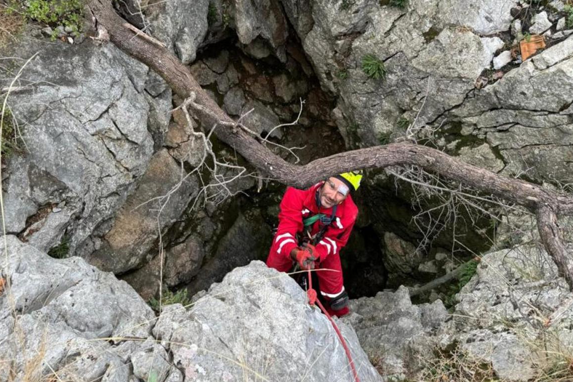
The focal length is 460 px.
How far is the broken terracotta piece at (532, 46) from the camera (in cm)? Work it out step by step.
Opposite edges: (520, 53), (544, 38)
Actual span: about 33.3 cm
Apparent span = sqrt((544 - 520)^2 + (53 - 38)^2) = 28 px
Distance from the camera = focal length * actual span / apparent span = 460 * 33.3 / 28 = 547.1 cm
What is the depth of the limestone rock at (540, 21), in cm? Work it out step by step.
Opposite edges: (529, 32), (550, 21)
Actual span: about 28.0 cm
Apparent span = sqrt((550 - 529)^2 + (32 - 21)^2) = 24 px
Distance from the camera = focal length * actual span / apparent span = 460 * 28.0 / 24 = 536.7 cm
